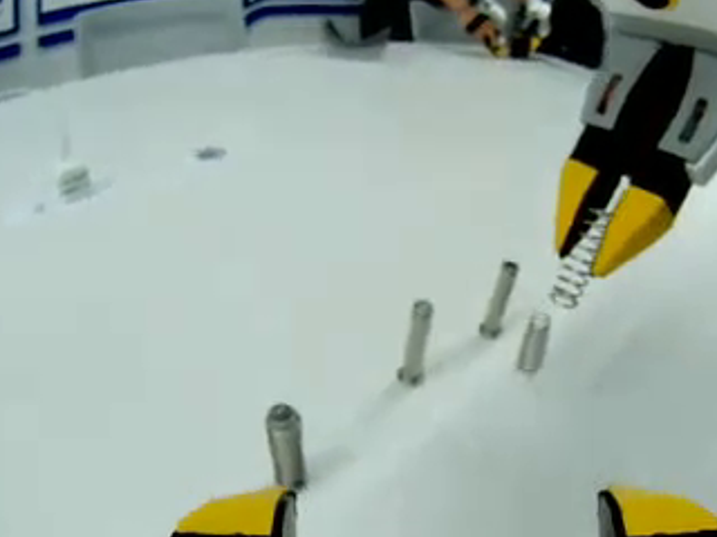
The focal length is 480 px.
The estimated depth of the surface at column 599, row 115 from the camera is 8.2 inches.
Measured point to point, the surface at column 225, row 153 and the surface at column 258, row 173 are 2.9 inches apart.
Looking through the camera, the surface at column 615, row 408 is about 10.6 inches away.
